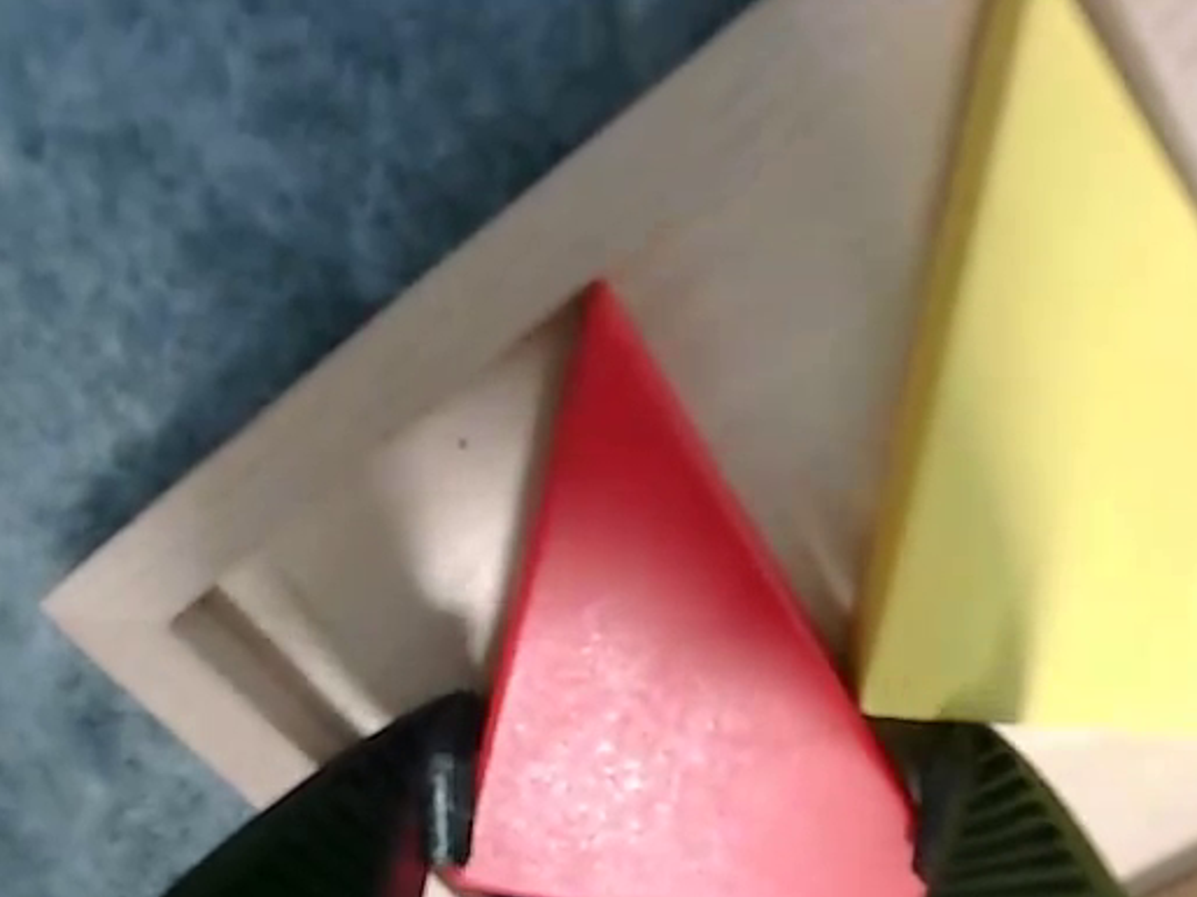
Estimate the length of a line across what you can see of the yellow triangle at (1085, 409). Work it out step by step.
Real size ≈ 6.6 cm
Endpoints: (1065, 723), (1109, 60)
Size in the image = √((1109 − 1065)² + (723 − 60)²) = 664 px
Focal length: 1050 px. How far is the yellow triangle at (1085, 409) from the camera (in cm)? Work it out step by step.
Distance from the camera = focal length × real size / size in the image = 1050 × 6.6 / 664 = 10.4 cm
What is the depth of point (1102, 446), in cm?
10.1
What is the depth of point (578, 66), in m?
0.093
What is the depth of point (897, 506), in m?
0.105
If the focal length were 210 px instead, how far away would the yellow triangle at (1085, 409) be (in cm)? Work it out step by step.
Distance from the camera = focal length × real size / size in the image = 210 × 6.6 / 664 = 2.1 cm
